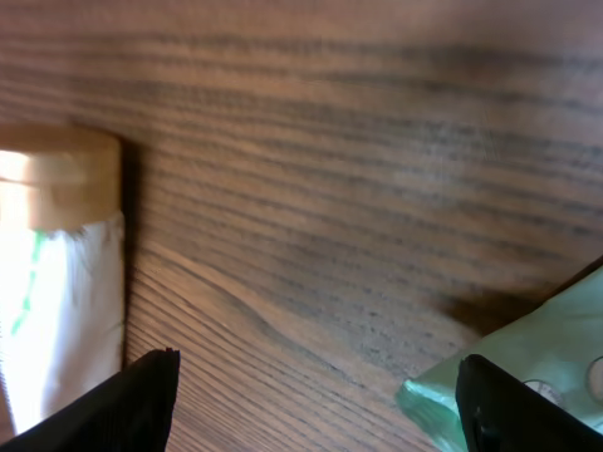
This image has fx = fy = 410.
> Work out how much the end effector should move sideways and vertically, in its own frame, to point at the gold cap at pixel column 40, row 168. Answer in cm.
8.8 centimetres to the left, 3.4 centimetres up
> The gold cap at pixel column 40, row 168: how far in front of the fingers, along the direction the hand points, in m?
0.051 metres
